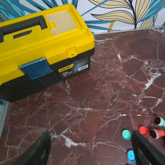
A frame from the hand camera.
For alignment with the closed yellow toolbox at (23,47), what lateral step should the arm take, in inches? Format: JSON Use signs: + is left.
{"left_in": 6.5}
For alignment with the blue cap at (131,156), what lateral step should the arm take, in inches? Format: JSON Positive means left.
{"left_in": -4.7}
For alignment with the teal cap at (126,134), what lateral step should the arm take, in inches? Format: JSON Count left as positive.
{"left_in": -4.5}
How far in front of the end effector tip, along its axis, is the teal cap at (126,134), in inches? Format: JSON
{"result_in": 5.2}
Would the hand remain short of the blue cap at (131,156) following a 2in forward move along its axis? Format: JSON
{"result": true}
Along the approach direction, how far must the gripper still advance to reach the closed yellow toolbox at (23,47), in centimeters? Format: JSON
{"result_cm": 17.5}
